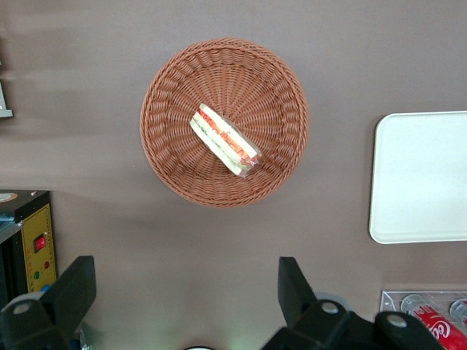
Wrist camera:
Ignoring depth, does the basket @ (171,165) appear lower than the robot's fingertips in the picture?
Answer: No.
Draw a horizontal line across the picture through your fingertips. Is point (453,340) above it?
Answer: No.
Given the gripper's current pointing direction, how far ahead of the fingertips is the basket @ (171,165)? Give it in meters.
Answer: Approximately 0.420 meters.
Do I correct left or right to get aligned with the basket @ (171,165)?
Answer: Left.
